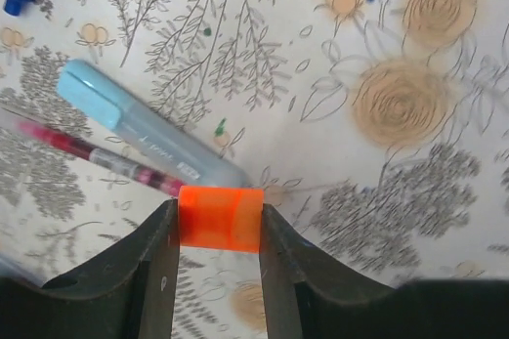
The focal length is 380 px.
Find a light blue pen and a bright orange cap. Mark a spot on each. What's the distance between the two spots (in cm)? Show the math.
Light blue pen: at (88, 89), depth ≈ 20.4 cm
Bright orange cap: at (218, 218), depth ≈ 14.6 cm
Difference in the image plane ≈ 9.2 cm
Depth difference = 20.4 − 14.6 = 5.8 cm
Straight-line distance = √(difference in the image plane² + depth difference²) = √(9.2² + 5.8²) = 10.9 cm
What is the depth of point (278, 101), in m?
0.190
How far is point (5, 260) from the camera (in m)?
0.311
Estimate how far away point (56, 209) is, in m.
0.270
